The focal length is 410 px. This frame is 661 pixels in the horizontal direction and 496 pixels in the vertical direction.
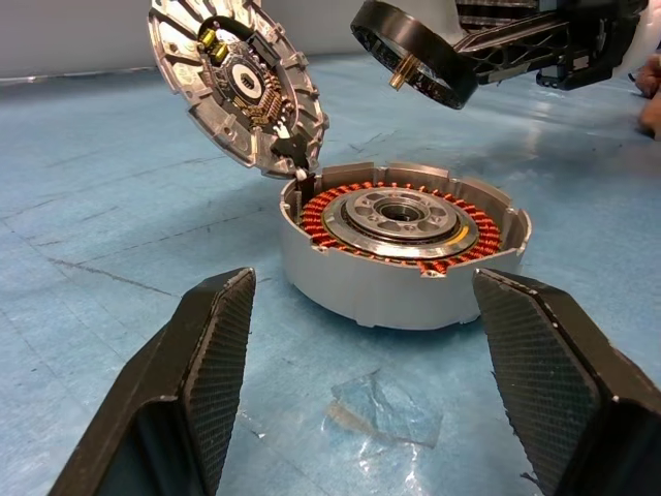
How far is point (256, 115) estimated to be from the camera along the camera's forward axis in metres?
0.171

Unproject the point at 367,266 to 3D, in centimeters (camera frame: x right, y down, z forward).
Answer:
(1.1, 0.4, 12.2)

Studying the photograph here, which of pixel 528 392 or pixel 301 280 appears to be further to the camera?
pixel 301 280

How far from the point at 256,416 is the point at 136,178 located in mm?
193

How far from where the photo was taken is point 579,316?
0.239 feet

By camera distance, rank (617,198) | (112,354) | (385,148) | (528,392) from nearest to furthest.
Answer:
(528,392) → (112,354) → (617,198) → (385,148)

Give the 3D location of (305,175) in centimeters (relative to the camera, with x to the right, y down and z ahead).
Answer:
(-1.1, -3.3, 17.6)

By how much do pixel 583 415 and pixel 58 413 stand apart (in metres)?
0.125

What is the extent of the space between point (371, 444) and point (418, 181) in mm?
124

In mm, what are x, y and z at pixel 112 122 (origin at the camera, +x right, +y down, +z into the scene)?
(-189, -112, 348)

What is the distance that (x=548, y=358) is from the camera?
71 millimetres

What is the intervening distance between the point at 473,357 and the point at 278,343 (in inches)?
2.58

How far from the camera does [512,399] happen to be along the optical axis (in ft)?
0.288

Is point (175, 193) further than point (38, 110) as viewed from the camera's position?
No

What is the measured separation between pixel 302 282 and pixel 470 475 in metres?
0.076

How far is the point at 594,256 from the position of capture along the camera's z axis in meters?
0.193

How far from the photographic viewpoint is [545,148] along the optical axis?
1.083 ft

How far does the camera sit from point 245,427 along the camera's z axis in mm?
110

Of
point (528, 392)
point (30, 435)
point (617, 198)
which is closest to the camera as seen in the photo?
point (528, 392)

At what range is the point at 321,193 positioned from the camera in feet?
0.601

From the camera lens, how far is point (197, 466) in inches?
2.61

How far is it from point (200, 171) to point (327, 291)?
0.549ft
